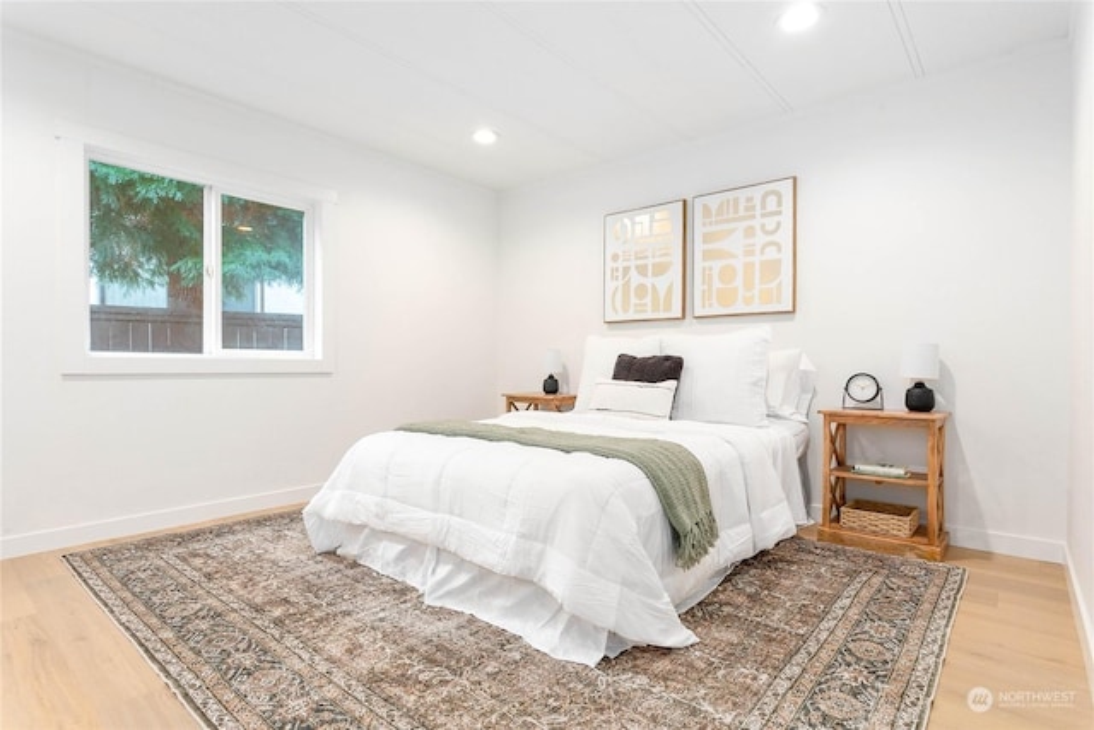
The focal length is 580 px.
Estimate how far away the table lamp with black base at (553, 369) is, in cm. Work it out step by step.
Endpoints: (554, 349), (550, 395)
True size: about 36.1 cm
Size in the image = sqrt((554 - 550)^2 + (395 - 349)^2) = 46 px
Distance from the camera = focal length * true size / size in the image = 580 * 36.1 / 46 = 455.2 cm
